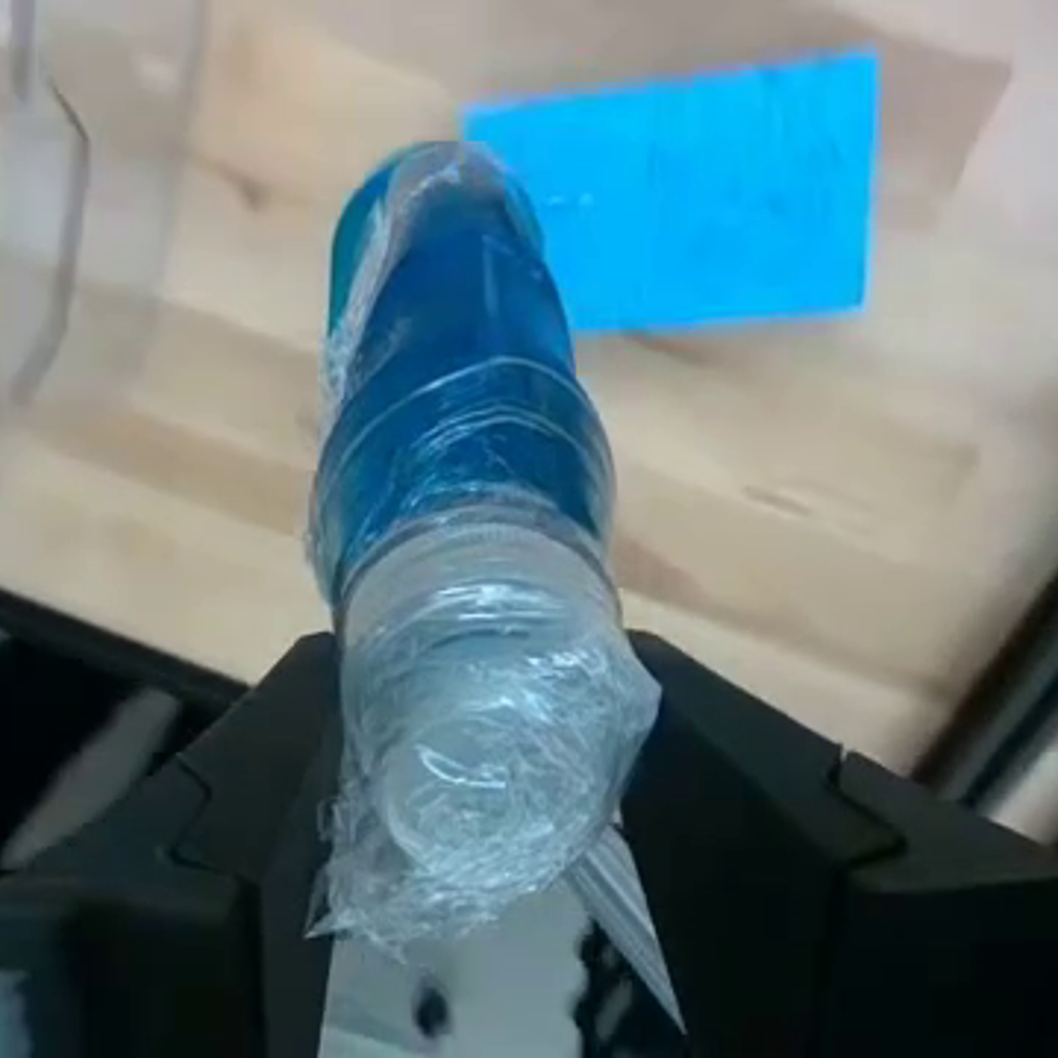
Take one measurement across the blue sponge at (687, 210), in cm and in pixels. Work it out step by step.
Real size ~ 6.3 cm
Edges: (669, 84), (703, 322)
Size in pixels = sqrt((703 - 669)**2 + (322 - 84)**2) = 240 px
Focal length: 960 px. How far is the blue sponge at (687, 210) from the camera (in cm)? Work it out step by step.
Depth = focal length * real size / size in pixels = 960 * 6.3 / 240 = 25.2 cm
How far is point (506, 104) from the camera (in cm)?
25.7
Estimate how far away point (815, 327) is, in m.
0.274
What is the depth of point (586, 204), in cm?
26.1
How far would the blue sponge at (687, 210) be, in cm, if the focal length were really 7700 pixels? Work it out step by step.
Depth = focal length * real size / size in pixels = 7700 * 6.3 / 240 = 202.1 cm
